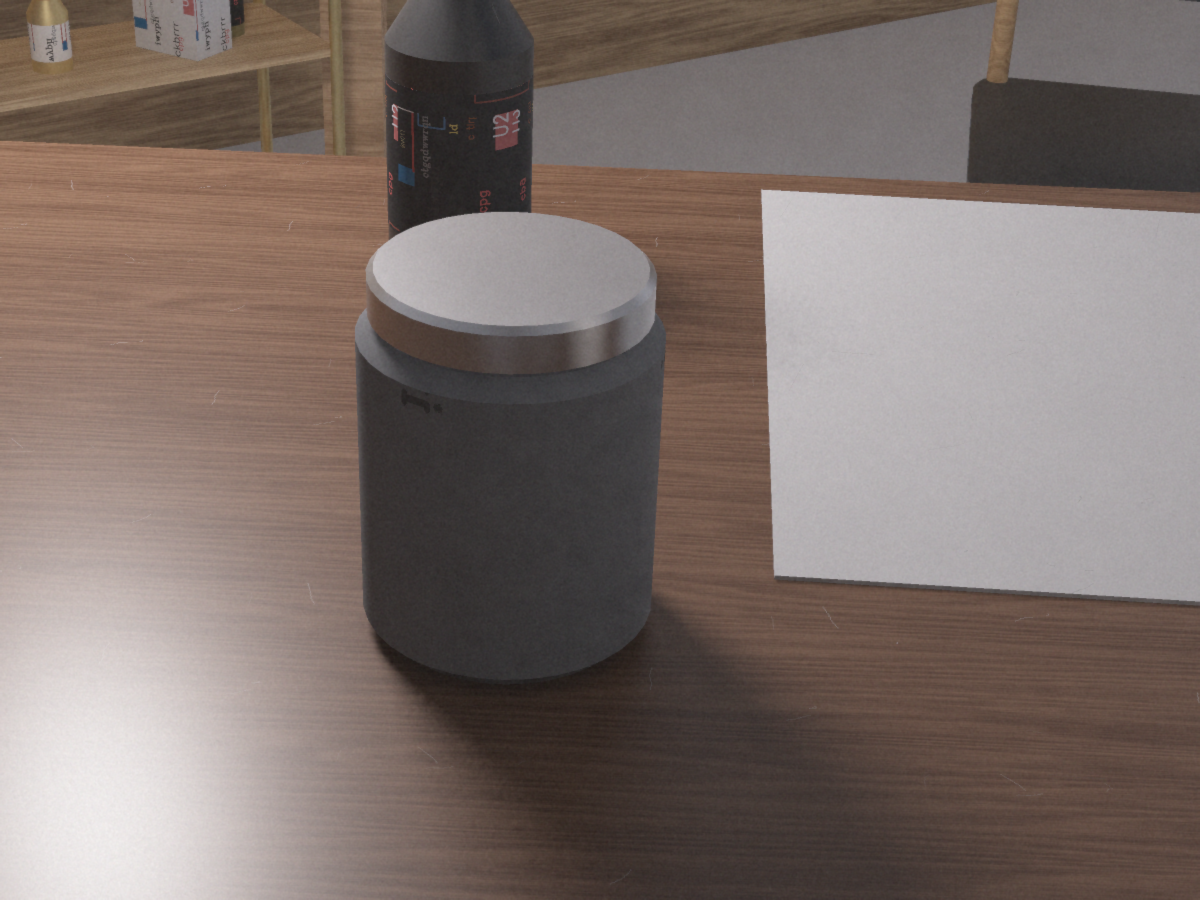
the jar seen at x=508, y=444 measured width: 8cm
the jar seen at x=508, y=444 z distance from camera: 51cm
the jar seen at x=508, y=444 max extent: 14cm
